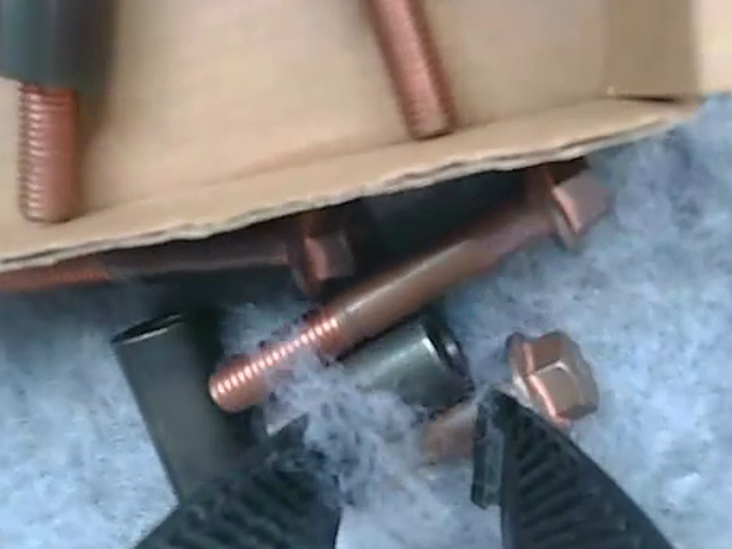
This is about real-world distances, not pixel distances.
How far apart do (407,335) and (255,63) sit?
0.051 meters

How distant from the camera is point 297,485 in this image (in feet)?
0.341

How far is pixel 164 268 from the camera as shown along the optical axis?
0.417 feet

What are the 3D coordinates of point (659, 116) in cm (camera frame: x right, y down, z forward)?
(3.3, -1.8, 7.9)

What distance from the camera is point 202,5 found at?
11.9 centimetres

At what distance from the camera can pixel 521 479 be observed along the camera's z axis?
0.102 metres

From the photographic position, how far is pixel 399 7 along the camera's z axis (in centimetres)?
10.4

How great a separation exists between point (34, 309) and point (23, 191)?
0.088 ft

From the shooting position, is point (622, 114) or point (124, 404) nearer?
point (622, 114)

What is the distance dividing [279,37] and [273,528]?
0.074 metres

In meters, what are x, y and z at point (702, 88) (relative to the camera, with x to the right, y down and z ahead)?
(0.034, -0.019, 0.072)

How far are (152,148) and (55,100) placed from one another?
0.053ft

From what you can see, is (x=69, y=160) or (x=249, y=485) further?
(x=69, y=160)

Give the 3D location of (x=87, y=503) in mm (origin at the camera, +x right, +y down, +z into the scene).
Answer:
(-57, 47, 154)

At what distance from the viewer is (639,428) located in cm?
12.1

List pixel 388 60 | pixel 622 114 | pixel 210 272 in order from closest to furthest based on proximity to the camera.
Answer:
1. pixel 622 114
2. pixel 388 60
3. pixel 210 272

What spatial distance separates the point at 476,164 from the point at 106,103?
71 millimetres

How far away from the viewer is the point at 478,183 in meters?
0.118

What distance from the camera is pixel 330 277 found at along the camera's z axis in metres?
0.115

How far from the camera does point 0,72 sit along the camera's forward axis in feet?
0.372

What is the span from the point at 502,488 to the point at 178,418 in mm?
57

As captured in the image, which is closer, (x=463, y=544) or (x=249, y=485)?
(x=249, y=485)

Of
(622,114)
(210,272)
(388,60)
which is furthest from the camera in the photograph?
(210,272)
